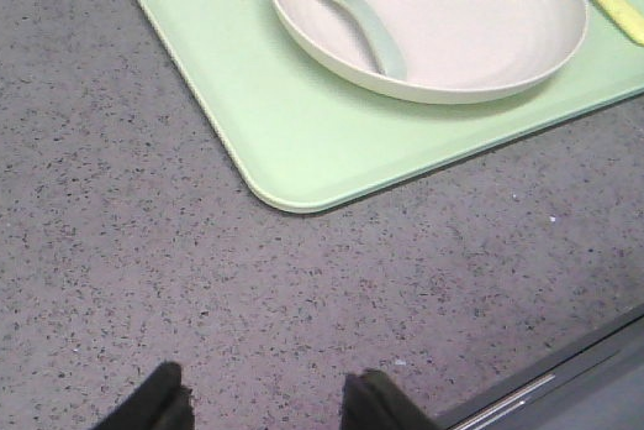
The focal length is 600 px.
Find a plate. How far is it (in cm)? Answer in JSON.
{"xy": [411, 50], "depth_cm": 42.4}
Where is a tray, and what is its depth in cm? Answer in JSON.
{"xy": [312, 141], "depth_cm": 37.4}
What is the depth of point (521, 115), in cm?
39.9
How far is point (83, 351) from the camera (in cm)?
29.3
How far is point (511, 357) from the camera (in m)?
0.31
